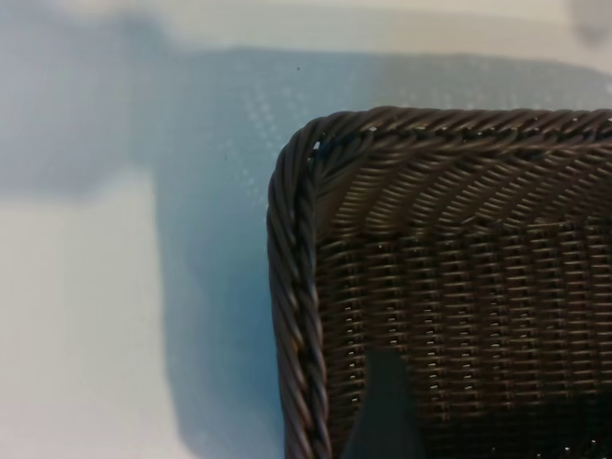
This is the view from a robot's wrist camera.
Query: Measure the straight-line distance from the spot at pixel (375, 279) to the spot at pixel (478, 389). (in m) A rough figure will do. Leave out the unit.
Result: 0.07
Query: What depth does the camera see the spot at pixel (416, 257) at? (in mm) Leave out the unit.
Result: 222
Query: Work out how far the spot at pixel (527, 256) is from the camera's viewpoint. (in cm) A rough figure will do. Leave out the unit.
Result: 23
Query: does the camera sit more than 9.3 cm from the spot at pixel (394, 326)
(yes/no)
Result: yes
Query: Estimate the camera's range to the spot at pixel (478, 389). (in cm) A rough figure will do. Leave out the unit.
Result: 22
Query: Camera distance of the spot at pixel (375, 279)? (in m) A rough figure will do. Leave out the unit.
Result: 0.22
